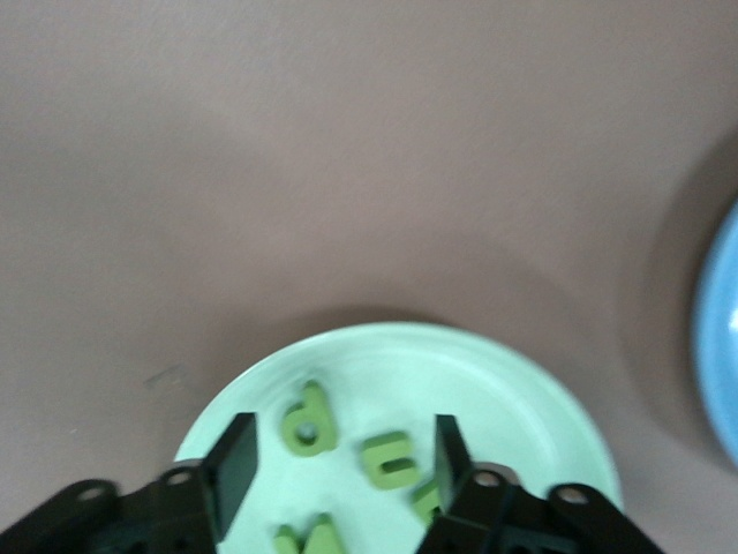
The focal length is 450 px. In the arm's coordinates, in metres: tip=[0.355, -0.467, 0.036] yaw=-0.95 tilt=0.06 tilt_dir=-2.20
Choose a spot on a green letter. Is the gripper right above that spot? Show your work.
Green letter: pixel (308, 426)
Spot straight below the gripper: (347, 412)
Error right in the image ≈ -0.018 m
Error up in the image ≈ -0.006 m
Image right, in the arm's axes = (cos(yaw), sin(yaw)) = (cos(-0.95), sin(-0.95)) = (0.582, -0.813)
Image up, in the arm's axes = (-sin(yaw), cos(yaw)) = (0.813, 0.582)
Move = error right × image right + error up × image up = -0.018 × (0.582, -0.813) + (-0.006) × (0.813, 0.582) = (-0.015, 0.011) m
New position = tip + move = (0.355, -0.467) + (-0.015, 0.011) = (0.340, -0.456) m
Distance to move = √((-0.015)² + 0.011²) = 0.019 m
Lined up (within 0.02 m)? 0.019 < 0.02, so yes
